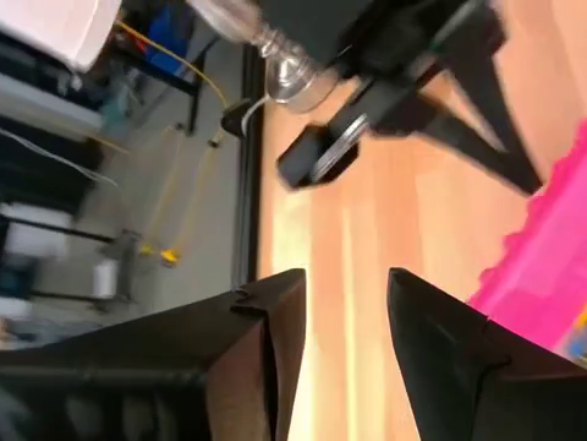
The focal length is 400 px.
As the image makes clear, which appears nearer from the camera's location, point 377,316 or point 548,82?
point 548,82

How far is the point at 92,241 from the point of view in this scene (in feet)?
12.251

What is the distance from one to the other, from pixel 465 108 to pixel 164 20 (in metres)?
3.779

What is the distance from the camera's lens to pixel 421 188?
0.369 metres

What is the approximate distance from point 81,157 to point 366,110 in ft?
16.744

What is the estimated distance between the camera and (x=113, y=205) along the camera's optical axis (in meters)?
4.039

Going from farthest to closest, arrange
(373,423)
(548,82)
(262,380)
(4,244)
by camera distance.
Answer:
(4,244), (373,423), (548,82), (262,380)

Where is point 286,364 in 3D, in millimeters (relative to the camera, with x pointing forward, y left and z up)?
(68, 1, -25)

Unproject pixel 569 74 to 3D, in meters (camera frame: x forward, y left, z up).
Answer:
(0.296, -0.210, 0.111)

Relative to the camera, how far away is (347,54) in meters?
0.184

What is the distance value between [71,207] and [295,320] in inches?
198.87

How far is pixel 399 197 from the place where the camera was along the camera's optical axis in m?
0.385

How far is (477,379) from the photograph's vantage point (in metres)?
0.060

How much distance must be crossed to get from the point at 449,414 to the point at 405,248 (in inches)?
11.99

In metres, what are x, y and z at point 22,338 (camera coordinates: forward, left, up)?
(2.870, 1.960, -0.854)

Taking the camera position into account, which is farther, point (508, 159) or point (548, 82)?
point (548, 82)

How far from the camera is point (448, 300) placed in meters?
0.086

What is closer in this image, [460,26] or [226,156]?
[460,26]

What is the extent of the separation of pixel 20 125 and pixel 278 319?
5227 mm

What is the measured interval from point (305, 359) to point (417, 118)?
12.15 inches

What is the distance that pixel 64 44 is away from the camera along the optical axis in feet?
1.208

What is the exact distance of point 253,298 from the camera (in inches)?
3.16

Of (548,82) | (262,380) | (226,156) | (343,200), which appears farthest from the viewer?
(226,156)
